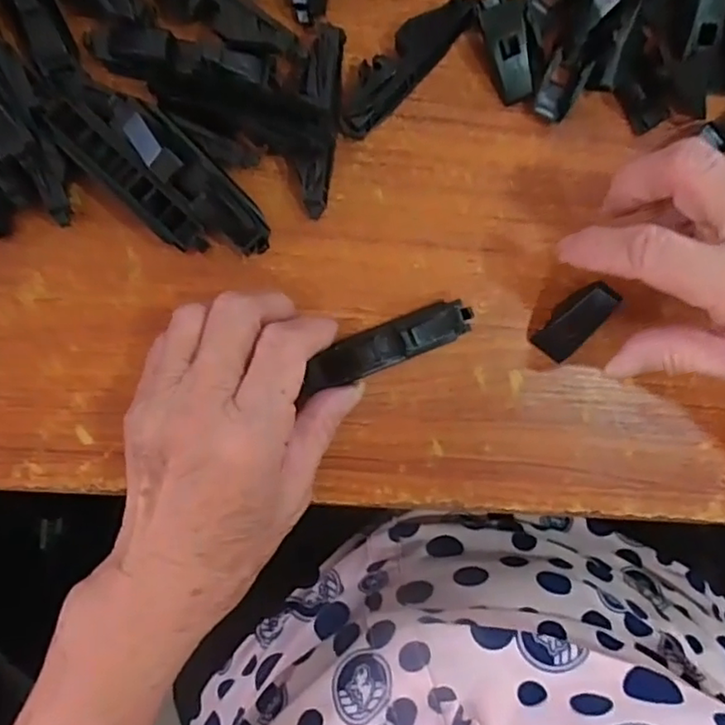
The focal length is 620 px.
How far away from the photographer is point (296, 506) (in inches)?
9.90

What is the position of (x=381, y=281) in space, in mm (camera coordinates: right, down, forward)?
(9, -37, 283)

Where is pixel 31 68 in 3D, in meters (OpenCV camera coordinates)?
(-0.139, -0.123, 0.259)

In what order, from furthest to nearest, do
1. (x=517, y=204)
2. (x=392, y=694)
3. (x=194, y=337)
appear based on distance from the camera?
(x=517, y=204), (x=392, y=694), (x=194, y=337)

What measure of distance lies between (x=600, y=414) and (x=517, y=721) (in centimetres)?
13.8

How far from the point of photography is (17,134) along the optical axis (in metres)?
0.240

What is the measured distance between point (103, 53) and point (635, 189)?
8.98 inches

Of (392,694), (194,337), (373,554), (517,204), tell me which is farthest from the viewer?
(373,554)

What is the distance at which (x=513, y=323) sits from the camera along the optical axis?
0.957 feet

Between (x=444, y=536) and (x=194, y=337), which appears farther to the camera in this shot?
(x=444, y=536)

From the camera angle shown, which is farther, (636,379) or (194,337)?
(636,379)

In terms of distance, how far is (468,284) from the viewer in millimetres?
288

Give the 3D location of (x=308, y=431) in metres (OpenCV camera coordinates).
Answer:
(-0.023, 0.029, 0.259)

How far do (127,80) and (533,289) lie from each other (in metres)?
0.204

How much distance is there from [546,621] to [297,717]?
12.6 cm

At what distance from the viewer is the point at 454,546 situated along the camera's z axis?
1.188 ft

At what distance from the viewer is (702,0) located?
0.268 meters

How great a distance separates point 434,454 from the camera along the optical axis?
28.9cm

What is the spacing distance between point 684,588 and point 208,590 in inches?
12.49

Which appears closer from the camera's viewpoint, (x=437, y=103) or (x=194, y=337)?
(x=194, y=337)

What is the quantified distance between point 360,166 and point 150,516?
0.175 meters

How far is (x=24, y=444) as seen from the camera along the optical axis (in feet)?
0.891

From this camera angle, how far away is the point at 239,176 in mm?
274
